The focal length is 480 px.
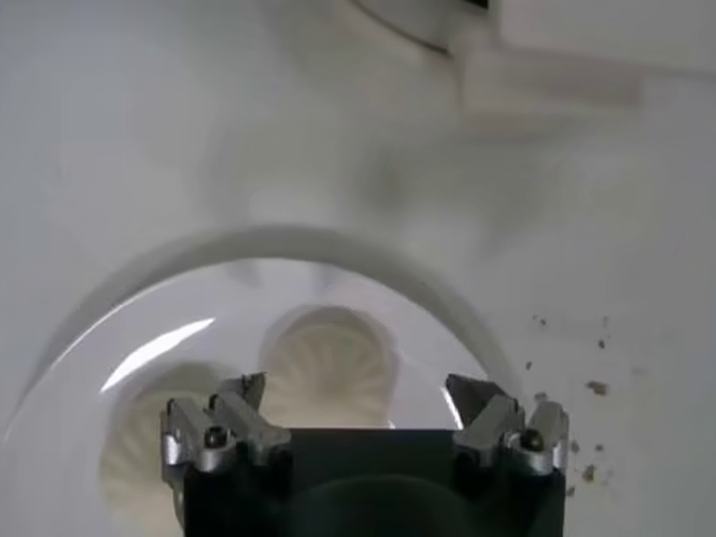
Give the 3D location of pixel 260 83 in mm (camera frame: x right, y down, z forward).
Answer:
(-66, -123, 322)

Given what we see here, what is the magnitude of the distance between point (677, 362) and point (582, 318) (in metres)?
0.074

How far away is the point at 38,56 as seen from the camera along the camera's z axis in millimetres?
304

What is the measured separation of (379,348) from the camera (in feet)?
0.988

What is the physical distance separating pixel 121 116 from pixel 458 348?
26.2 cm

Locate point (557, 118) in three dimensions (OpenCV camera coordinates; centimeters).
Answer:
(14.0, -10.5, 34.7)

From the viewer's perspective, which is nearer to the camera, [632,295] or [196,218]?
[196,218]

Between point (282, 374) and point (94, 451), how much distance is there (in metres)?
0.121

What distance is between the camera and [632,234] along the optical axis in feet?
1.131

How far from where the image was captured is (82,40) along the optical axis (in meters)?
0.309

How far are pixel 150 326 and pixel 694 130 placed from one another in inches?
15.62

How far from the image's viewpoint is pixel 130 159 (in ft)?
1.001

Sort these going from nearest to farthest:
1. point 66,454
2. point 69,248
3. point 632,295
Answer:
point 66,454, point 69,248, point 632,295

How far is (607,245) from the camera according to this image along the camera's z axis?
34.1 cm

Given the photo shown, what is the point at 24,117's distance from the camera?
0.298m

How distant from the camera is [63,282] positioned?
0.957ft

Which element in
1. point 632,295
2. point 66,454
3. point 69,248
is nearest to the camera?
point 66,454

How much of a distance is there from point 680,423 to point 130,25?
0.457 m

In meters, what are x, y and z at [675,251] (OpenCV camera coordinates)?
(0.222, -0.012, 0.348)

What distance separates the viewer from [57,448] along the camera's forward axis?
266 millimetres

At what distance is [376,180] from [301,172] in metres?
0.051

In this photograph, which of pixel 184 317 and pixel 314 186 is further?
pixel 314 186

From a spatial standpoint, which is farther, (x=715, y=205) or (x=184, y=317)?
(x=715, y=205)
